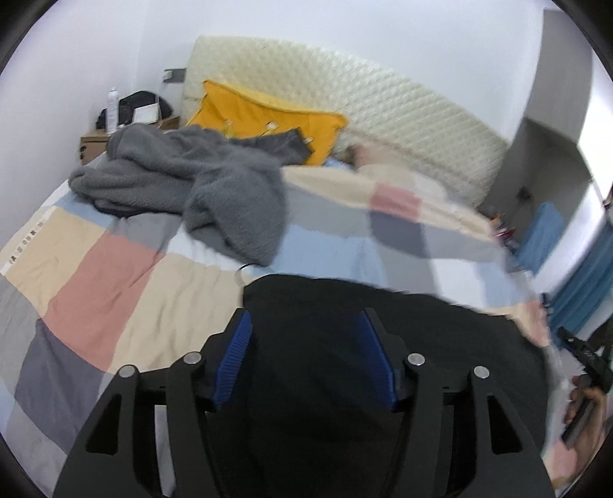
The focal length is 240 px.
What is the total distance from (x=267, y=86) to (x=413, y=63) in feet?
2.310

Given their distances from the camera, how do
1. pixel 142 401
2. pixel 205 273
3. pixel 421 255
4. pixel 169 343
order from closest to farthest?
pixel 142 401
pixel 169 343
pixel 205 273
pixel 421 255

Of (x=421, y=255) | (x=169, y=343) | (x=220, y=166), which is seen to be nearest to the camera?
(x=169, y=343)

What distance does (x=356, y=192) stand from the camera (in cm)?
65.3

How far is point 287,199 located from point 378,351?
0.515m

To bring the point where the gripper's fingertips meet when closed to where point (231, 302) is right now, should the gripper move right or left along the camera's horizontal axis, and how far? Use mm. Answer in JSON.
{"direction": "left", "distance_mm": 108}

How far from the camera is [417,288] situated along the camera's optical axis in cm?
46.9

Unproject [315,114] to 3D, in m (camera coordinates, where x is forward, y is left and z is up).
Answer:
(0.815, -0.048, 0.542)

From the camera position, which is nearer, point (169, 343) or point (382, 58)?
point (169, 343)

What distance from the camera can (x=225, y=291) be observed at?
352 millimetres

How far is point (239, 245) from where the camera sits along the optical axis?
0.393 meters

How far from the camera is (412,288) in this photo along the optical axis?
464 millimetres

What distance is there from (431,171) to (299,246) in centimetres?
92.9

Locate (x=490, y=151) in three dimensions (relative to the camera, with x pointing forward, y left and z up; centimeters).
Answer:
(88.7, -101.1, 54.7)

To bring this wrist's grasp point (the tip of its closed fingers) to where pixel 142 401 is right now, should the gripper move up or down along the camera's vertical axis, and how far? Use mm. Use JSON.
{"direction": "down", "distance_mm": 17}

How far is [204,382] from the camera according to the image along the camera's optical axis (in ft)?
0.219

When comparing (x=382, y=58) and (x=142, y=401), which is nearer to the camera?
(x=142, y=401)

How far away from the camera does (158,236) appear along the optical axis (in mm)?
382

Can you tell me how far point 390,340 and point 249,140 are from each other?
0.792 meters

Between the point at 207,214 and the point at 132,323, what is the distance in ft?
0.745

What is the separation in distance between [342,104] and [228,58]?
0.564 metres

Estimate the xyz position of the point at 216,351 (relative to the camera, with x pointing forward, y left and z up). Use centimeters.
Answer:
(8.0, 3.3, -3.8)

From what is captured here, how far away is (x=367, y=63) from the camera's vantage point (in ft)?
2.456

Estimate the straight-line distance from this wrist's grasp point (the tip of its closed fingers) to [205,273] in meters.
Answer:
0.285

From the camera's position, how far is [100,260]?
305 mm

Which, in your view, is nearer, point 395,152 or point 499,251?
point 499,251

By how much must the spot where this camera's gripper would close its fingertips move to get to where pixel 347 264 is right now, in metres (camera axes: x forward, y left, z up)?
(0.335, -0.088, 0.011)
